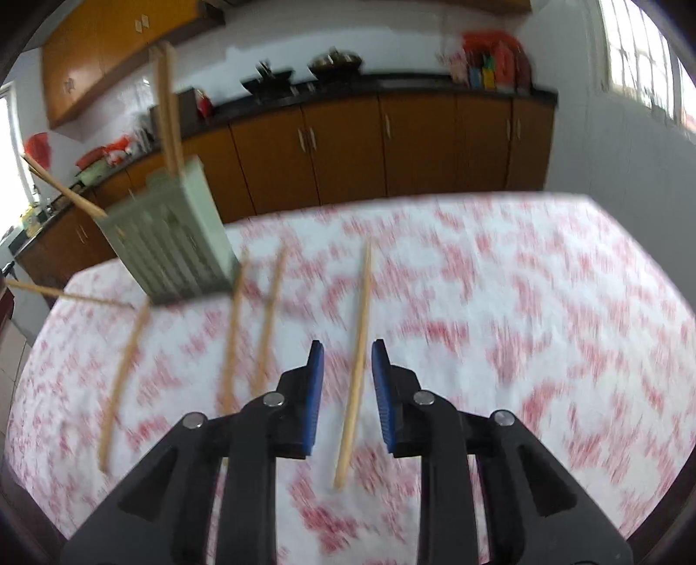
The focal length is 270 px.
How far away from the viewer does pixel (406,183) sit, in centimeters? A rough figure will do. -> It's roughly 140cm from the lens.
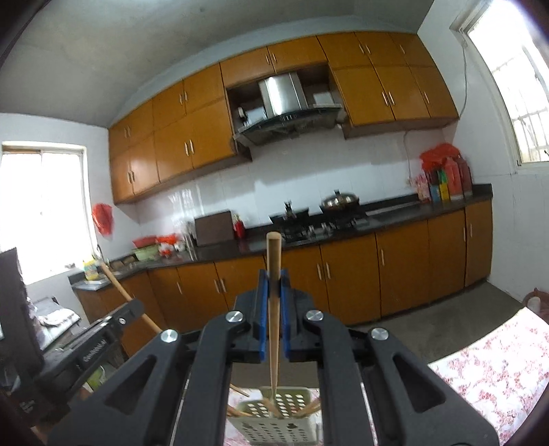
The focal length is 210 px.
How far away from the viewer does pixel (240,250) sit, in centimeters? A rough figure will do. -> It's roughly 151cm from the lens.
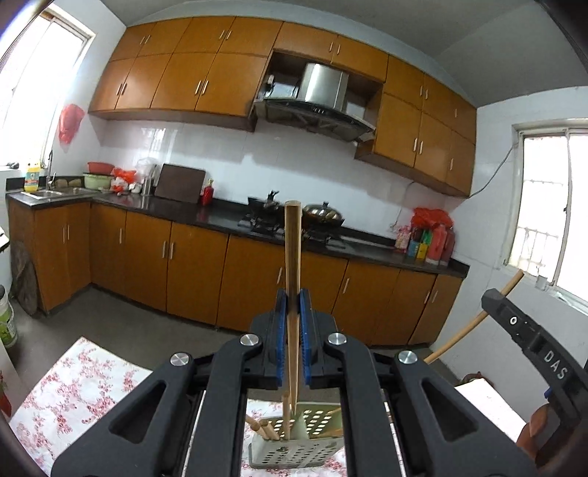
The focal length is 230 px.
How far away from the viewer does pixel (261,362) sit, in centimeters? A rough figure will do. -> It's roughly 7cm from the lens.
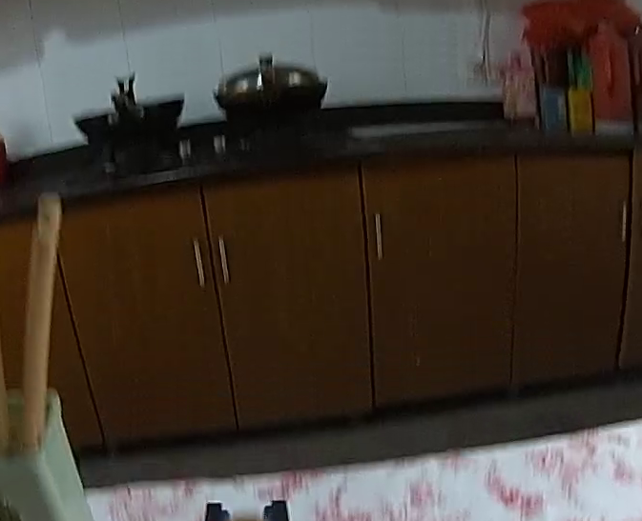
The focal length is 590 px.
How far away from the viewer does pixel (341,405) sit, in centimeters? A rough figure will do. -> It's roughly 157cm from the lens.
